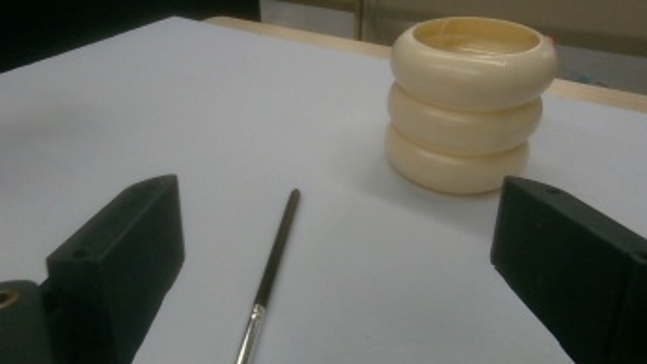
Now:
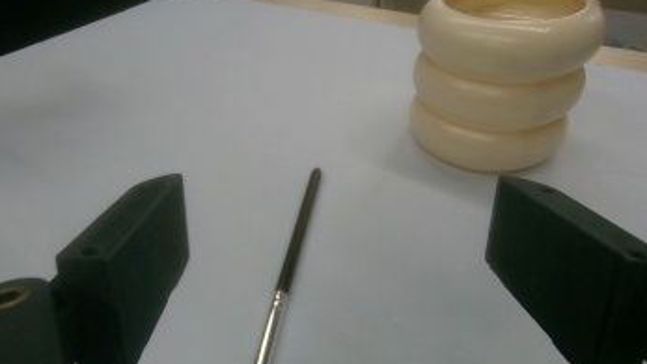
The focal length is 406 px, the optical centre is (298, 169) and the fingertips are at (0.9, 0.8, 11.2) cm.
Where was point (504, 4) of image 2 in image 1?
[469, 40]
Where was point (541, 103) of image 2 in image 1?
[504, 130]
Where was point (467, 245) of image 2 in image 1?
[440, 263]
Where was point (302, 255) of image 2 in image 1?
[280, 270]
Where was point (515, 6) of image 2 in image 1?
[478, 42]
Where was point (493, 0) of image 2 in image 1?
[459, 36]
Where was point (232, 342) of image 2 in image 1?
[209, 354]
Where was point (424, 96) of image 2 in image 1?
[397, 122]
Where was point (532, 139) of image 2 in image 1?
[497, 162]
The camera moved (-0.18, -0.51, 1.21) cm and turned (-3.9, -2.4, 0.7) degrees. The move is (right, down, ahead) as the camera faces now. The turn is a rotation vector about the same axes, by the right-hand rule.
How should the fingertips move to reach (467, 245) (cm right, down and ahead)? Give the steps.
Same point in image 1: (440, 263)
Lens distortion: small, but the shift is too small to rely on once the turn is undone
Estimated depth: about 22.4 cm
Right of the camera = (x - centre x) * depth / focal length = (467 - 298) * 22.4 / 406 = 9.3 cm
Down from the camera = (y - centre y) * depth / focal length = (245 - 169) * 22.4 / 406 = 4.2 cm
Offset = (right, down, depth) - fingertips = (9.3, 4.2, 22.4) - (0.9, 0.8, 11.2) = (8.4, 3.4, 11.2) cm
Is that point where the fingertips would close? no
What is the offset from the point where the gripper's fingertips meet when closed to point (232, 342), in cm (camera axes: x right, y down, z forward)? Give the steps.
Same point in image 1: (209, 354)
Lens distortion: small
Corrected for the turn = (209, 354) rotated by (3.9, 2.4, -0.7) degrees = (231, 321)
Disparity in y = 321 - 342 = -21 px
Pixels from centre = 321 - 169 = 152 px
Depth = (focal length * move down - pixels from centre * move ahead) / disparity = (406 * (-0.51) - 152 * 1.21) / (-21) = (-207.06 - 183.92) / (-21) = -390.98 / (-21) = 18.6 cm
Right of the camera = (x - centre x) * depth / focal length = (232 - 298) * 18.6 / 406 = -3.0 cm
Down from the camera = (y - centre y) * depth / focal length = (342 - 169) * 18.6 / 406 = 7.9 cm
Offset = (right, down, depth) - fingertips = (-3.0, 7.9, 18.6) - (0.9, 0.8, 11.2) = (-3.9, 7.1, 7.4) cm
Is that point where the fingertips would close? no
